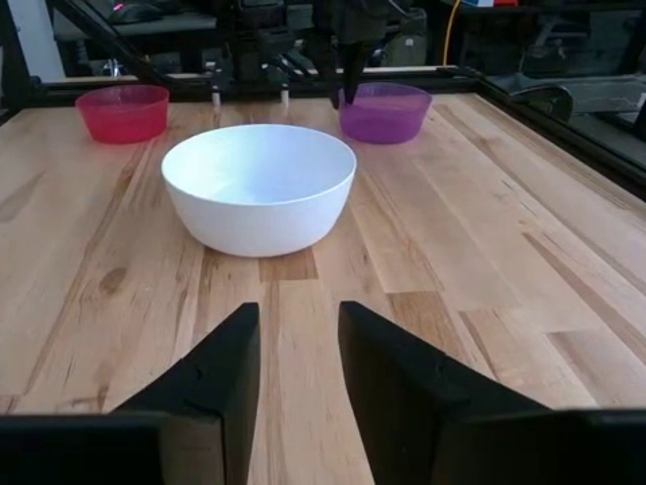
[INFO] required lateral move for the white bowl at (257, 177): left
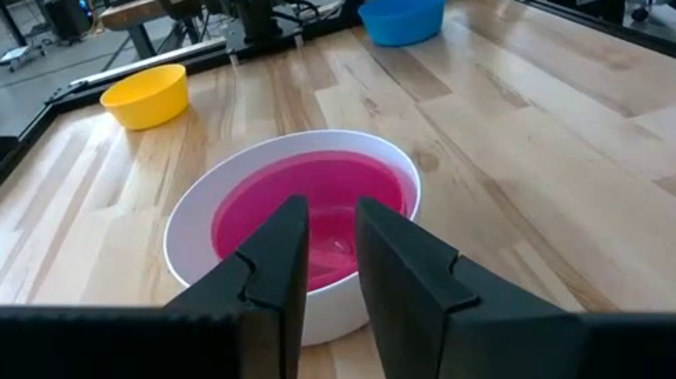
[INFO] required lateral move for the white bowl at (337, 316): right
